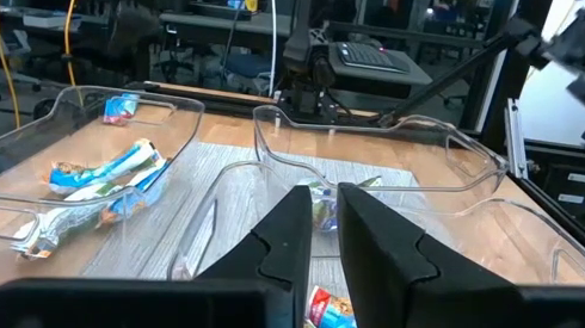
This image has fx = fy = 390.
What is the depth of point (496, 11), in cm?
314.0
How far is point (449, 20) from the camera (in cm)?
323.2
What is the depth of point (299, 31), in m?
0.706
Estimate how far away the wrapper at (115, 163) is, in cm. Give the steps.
Real size ≈ 12.1 cm
Opposite edges: (48, 182), (157, 152)
Apparent size = √((157 - 48)² + (182 - 152)²) = 113 px
Distance from the camera = focal length · real size / apparent size = 390 · 12.1 / 113 = 41.8 cm
